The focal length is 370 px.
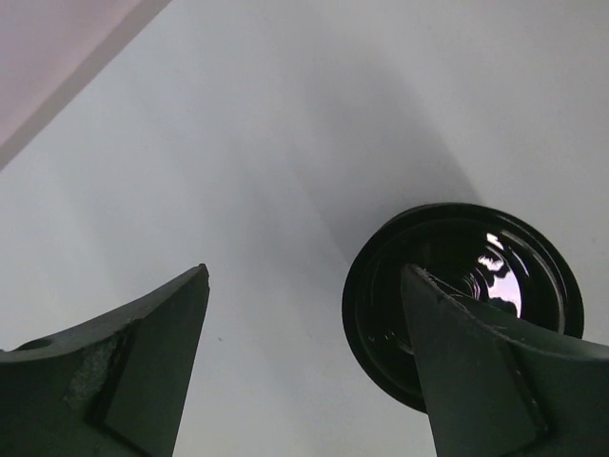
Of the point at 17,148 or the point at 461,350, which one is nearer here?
the point at 461,350

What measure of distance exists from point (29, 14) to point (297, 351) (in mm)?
312

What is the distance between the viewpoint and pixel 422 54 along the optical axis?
0.229 meters

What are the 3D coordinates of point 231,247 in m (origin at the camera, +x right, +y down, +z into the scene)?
(-0.058, 0.012, 0.281)

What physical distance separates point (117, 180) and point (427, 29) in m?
0.262

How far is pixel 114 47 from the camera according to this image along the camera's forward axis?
304 mm

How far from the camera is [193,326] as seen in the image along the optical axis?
12.9cm

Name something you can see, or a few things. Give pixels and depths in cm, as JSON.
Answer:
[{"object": "black cup", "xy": [447, 258], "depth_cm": 16.3}]

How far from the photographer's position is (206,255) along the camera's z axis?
28.9 cm

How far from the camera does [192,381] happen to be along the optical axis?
30.1 centimetres

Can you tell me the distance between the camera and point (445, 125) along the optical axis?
22.7 centimetres

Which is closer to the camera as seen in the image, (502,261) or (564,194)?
(502,261)

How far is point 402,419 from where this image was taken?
249 mm

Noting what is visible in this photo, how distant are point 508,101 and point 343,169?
0.106 m

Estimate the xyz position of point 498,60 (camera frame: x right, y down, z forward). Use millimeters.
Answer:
(112, -100, 216)

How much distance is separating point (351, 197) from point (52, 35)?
0.260m

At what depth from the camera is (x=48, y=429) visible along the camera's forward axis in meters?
0.061
